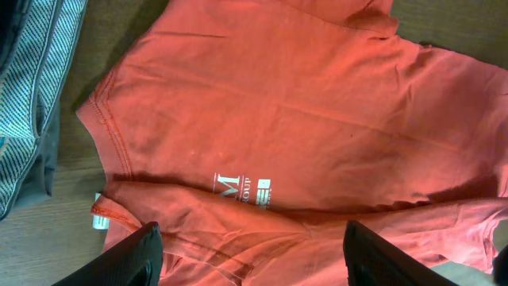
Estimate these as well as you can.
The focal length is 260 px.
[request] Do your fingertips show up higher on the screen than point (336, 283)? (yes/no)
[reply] yes
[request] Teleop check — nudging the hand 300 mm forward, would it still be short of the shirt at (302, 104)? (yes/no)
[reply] no
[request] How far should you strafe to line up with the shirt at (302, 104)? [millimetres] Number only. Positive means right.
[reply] 53
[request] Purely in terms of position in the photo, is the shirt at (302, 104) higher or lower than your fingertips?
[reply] higher
